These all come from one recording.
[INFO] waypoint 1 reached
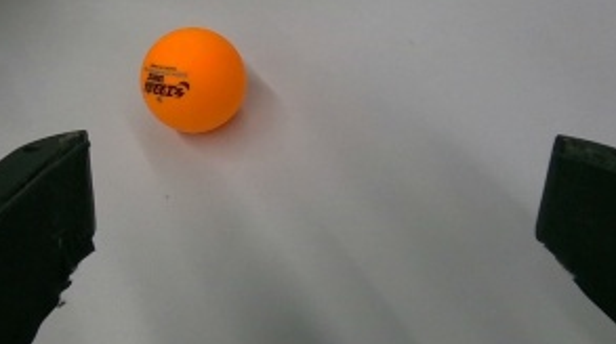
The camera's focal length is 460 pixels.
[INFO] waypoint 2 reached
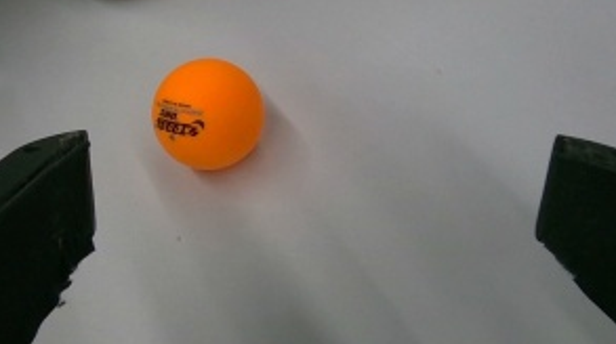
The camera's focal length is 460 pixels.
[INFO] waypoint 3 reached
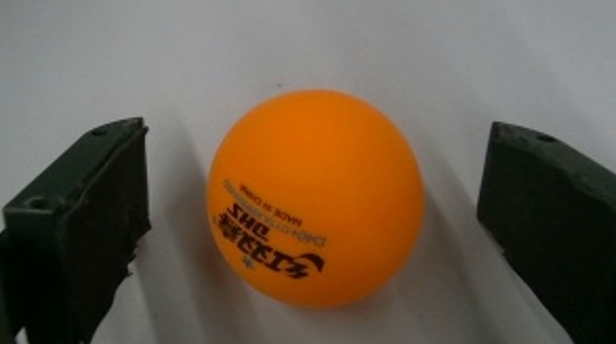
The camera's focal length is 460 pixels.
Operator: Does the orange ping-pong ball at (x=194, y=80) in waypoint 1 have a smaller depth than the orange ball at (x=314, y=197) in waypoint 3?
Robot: No.
